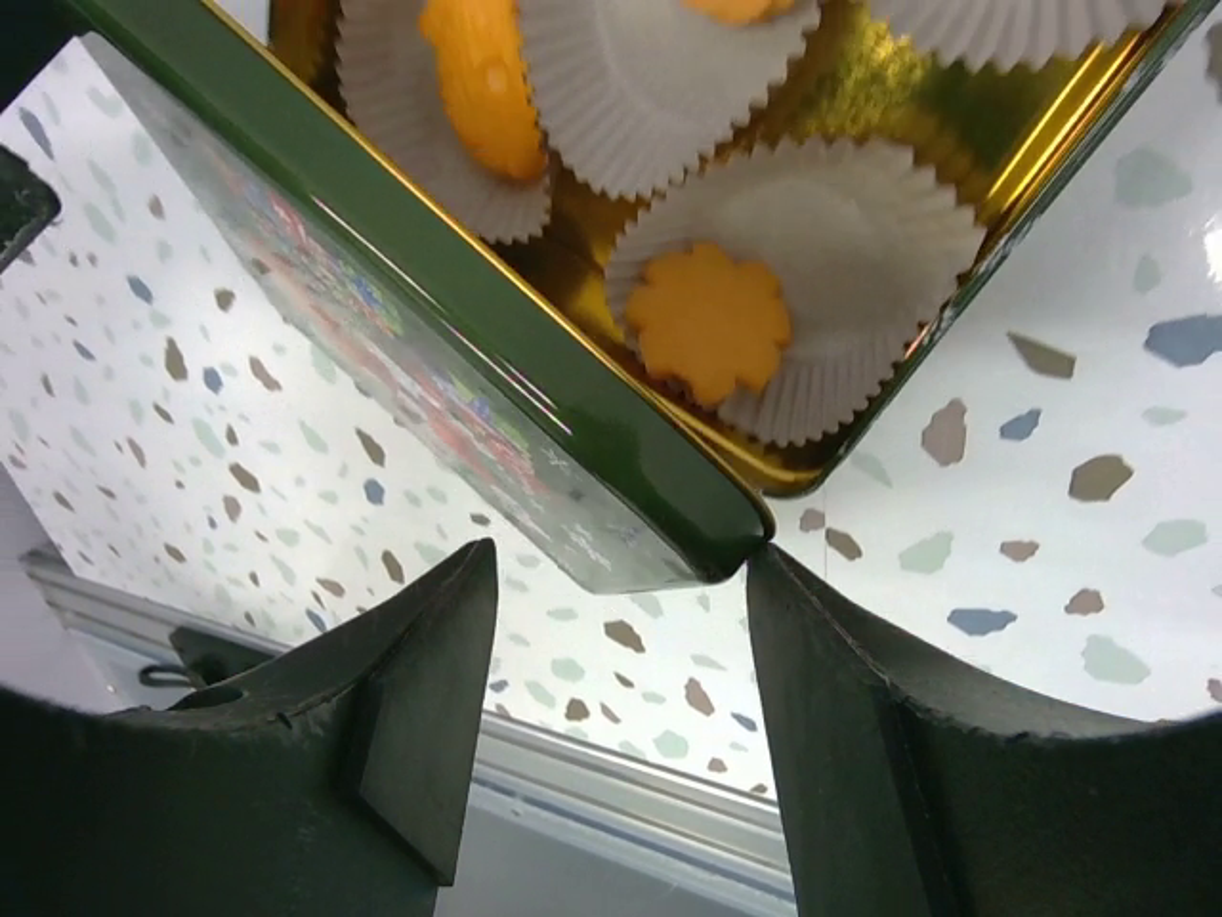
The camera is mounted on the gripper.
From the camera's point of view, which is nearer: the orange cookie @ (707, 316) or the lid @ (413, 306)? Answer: the lid
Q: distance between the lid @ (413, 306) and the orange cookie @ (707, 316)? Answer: about 8.8 cm
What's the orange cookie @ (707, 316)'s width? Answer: about 4.0 cm
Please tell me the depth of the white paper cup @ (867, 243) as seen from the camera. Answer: about 17.4 cm
